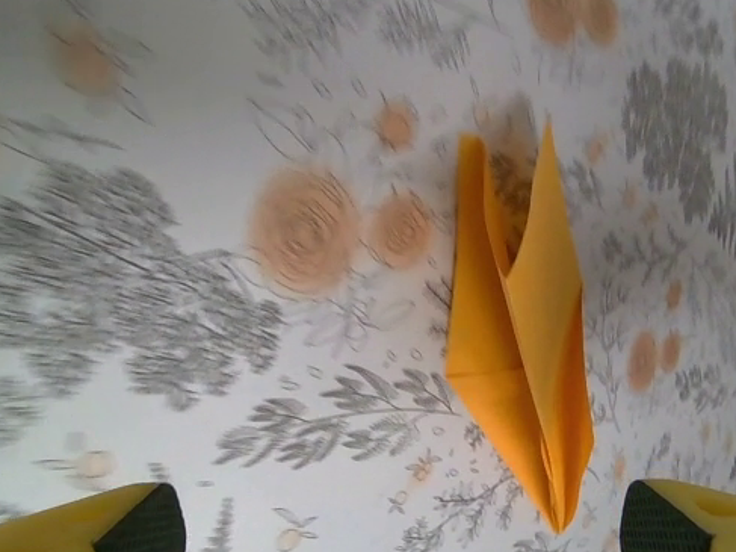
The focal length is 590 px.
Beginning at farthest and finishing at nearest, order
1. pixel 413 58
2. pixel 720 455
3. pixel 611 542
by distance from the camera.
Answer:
pixel 720 455 > pixel 611 542 > pixel 413 58

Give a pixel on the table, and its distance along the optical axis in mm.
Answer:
(129, 321), 161 mm

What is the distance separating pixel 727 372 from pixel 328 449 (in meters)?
0.393

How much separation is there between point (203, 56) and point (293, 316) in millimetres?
82

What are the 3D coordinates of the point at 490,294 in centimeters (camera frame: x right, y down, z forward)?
(5.2, 0.8, 25.0)

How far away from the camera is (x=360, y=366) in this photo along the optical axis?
21.3cm

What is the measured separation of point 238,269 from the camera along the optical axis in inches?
7.09

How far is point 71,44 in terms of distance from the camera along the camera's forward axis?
14.7cm

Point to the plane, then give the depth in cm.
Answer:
(520,330), 24.5 cm

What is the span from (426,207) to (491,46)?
0.077m

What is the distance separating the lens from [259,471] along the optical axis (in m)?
0.190

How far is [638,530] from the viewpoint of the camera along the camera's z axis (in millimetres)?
86

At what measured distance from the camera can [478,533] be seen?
0.266 meters

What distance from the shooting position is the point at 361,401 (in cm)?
21.5

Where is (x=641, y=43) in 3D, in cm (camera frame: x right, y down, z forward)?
(15.3, -13.0, 32.5)

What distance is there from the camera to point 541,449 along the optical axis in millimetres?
274

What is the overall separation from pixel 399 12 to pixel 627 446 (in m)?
0.289

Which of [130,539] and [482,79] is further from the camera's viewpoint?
[482,79]

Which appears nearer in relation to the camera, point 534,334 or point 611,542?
point 534,334
